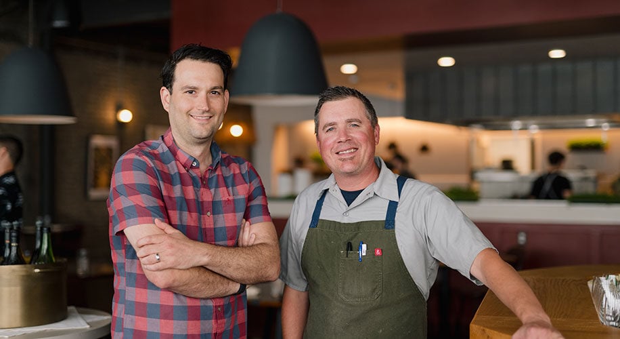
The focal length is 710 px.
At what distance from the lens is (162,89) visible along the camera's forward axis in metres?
2.36

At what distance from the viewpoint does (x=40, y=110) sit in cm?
400

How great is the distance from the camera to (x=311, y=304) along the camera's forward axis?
2520 millimetres

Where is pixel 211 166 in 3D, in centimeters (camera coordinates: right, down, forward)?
(-33, -1, 239)

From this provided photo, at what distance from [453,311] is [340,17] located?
3123 mm

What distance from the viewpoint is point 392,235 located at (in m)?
2.38

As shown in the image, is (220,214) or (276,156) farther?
(276,156)

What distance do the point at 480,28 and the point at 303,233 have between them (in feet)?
13.7

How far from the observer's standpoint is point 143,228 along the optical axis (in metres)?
2.14

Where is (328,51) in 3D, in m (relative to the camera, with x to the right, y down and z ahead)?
(0.19, -1.23, 7.40)

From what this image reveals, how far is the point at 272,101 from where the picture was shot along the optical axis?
12.0 feet

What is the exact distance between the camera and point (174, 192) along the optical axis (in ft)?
7.45

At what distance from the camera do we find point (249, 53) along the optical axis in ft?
11.1

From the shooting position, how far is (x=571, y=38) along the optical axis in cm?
712

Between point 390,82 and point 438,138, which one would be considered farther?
point 438,138

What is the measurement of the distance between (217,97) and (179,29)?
5.18 meters

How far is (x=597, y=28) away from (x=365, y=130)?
482cm

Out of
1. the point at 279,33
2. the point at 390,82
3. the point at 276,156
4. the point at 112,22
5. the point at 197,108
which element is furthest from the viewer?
the point at 276,156

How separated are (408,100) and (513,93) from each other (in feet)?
4.65

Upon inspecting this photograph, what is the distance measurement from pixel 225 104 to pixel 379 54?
5670 mm

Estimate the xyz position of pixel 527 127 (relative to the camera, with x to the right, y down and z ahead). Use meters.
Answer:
(3.47, -0.68, 11.38)

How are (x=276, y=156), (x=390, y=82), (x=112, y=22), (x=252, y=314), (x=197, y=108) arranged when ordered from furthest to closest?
(x=276, y=156) → (x=390, y=82) → (x=112, y=22) → (x=252, y=314) → (x=197, y=108)

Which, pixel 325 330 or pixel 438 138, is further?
pixel 438 138
